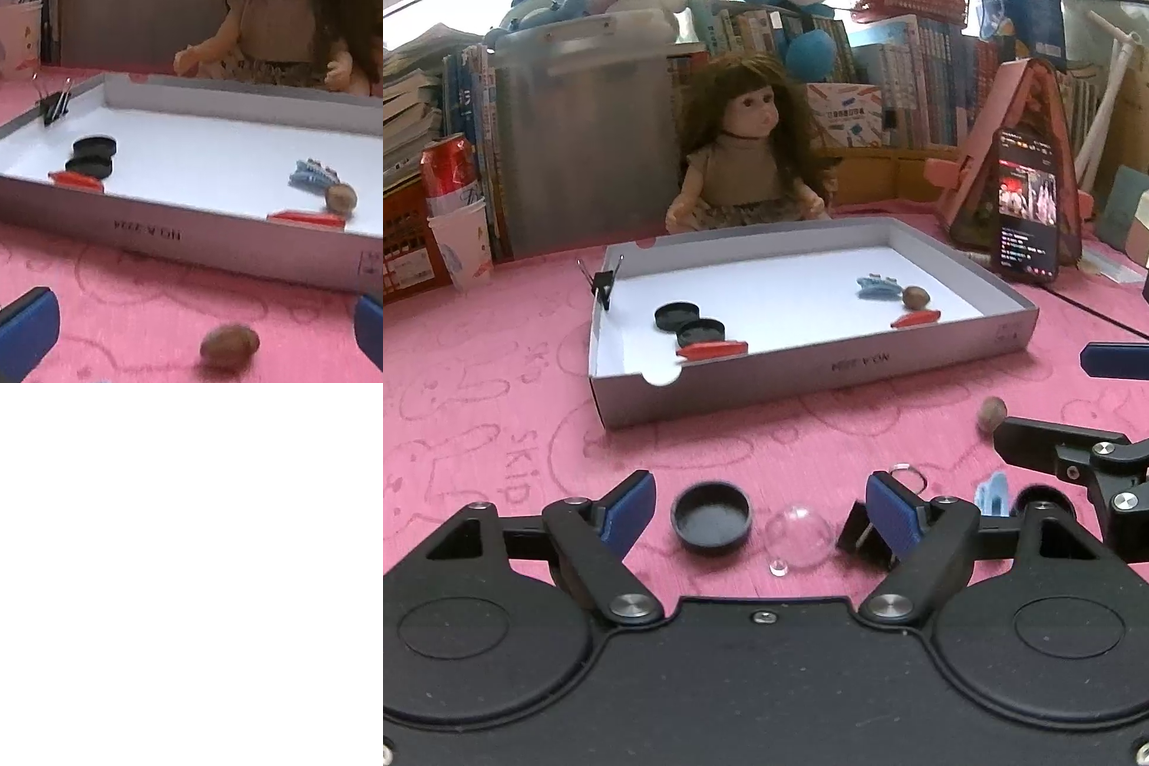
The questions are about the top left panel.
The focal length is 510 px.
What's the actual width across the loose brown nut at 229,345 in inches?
0.9in
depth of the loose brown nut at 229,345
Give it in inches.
7.5in
